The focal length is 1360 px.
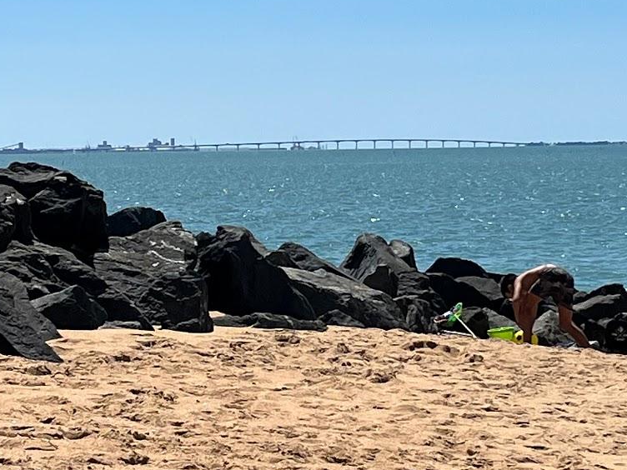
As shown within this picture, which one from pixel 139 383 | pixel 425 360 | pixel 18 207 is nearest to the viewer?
pixel 139 383

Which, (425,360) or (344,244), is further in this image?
(344,244)

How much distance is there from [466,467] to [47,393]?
3014 millimetres

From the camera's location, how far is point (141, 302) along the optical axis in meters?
14.3

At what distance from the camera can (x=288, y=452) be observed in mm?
8189

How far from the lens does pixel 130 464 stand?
7652mm

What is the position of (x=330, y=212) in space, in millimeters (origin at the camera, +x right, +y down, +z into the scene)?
(804, -1045, 64321)

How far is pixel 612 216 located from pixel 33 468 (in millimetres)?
55048

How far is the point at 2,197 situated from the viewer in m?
15.6

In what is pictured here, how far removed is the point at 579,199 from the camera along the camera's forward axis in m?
78.2

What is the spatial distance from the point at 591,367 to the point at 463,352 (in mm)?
1253

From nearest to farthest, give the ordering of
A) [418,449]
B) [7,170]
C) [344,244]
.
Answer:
1. [418,449]
2. [7,170]
3. [344,244]

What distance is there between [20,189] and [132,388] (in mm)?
8414

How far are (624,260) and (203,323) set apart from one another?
87.0 feet

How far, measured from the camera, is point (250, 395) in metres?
10.1

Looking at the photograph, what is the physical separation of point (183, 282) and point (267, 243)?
93.9ft

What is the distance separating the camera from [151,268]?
15.8 m

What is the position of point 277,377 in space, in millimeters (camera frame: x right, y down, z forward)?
(-297, 1162, 11162)

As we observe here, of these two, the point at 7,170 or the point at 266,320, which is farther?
the point at 7,170

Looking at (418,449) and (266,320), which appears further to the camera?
(266,320)

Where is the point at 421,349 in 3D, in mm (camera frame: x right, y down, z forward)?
(1065, 1131, 13488)

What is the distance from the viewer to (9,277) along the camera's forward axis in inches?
530

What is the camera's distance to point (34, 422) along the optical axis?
332 inches
